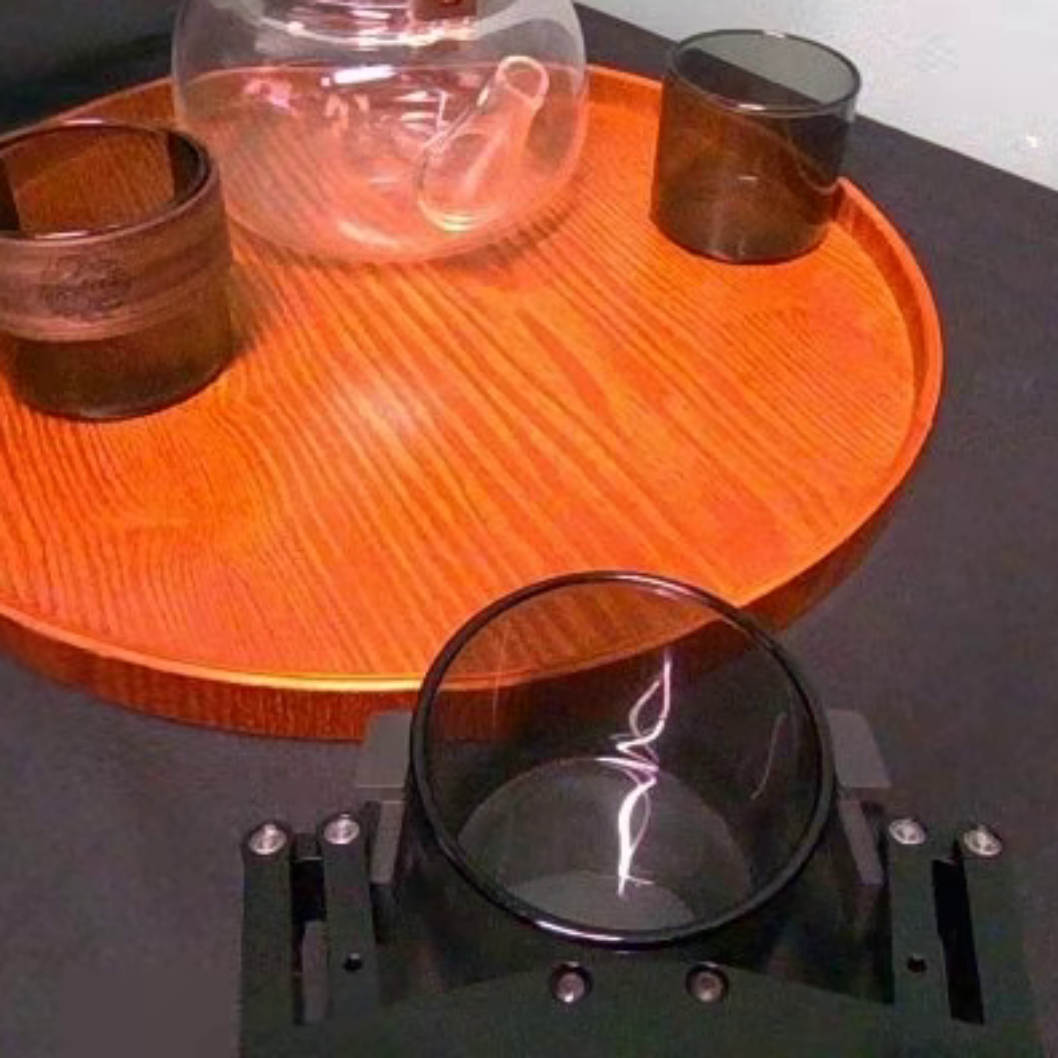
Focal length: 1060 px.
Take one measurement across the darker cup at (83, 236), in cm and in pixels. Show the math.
True span: about 8.7 cm
Endpoints: (61, 123), (120, 417)
Span in pixels = sqrt((120 - 61)^2 + (417 - 123)^2) = 300 px
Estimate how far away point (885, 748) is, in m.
0.23
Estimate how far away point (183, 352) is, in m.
0.29
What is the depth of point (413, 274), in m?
0.35
